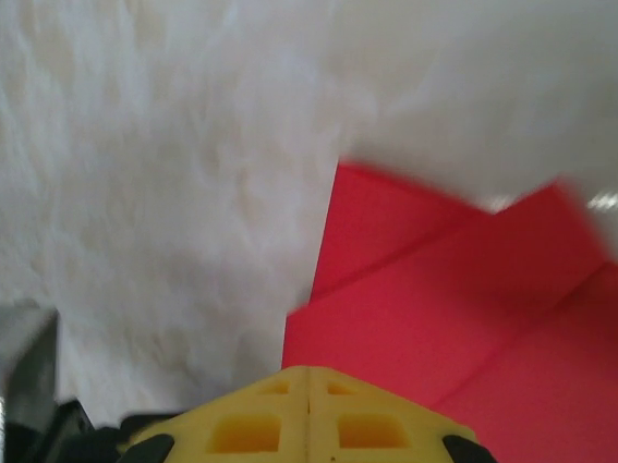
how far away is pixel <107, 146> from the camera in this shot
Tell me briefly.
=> Pixel <107, 146> sits about 24.4 cm away.
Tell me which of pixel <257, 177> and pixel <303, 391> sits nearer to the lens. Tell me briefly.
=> Pixel <303, 391> is nearer the lens.
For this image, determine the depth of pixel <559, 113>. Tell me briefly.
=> Approximately 9.5 cm.
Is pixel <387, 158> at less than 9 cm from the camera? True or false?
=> false
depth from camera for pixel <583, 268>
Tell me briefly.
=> It's about 9.3 cm away.
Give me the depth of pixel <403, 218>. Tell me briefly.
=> Approximately 12.1 cm.
